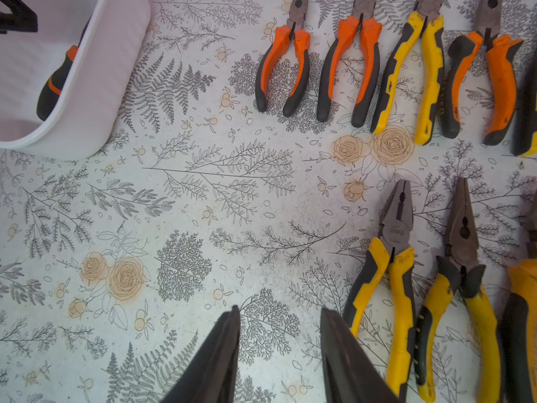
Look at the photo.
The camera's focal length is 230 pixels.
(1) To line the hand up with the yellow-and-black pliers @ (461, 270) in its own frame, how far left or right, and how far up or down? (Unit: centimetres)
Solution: You'd move 14.8 cm to the right and 4.3 cm down.
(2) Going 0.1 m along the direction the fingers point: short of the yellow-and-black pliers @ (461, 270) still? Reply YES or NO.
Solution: NO
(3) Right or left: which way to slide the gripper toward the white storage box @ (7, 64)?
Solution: That's left.
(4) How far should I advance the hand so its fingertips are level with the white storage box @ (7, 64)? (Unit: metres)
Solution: 0.242 m in the pointing direction.
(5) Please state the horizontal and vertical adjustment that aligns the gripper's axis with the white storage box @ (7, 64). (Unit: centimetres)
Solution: In the tool frame, pointing the fingers straight at the white storage box @ (7, 64) calls for a shift of 32.4 cm to the left and 9.9 cm up.
